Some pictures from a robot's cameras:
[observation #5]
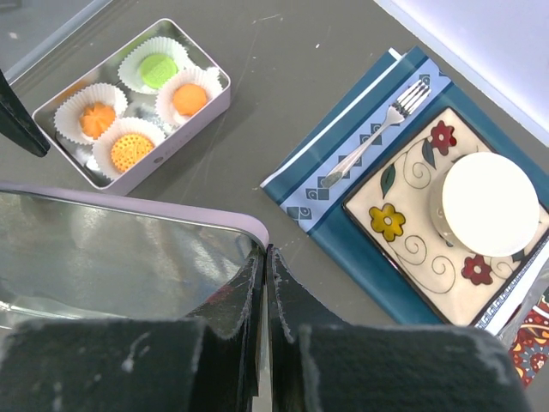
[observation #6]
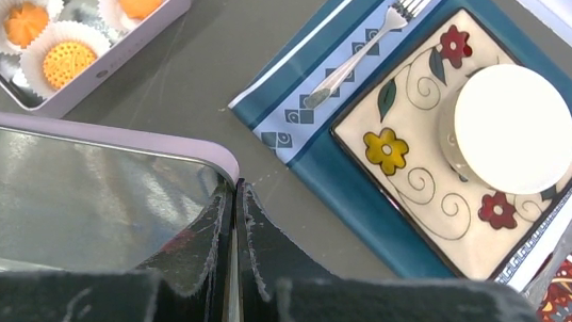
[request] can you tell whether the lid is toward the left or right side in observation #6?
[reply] Right.
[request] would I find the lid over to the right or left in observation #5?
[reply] Right.
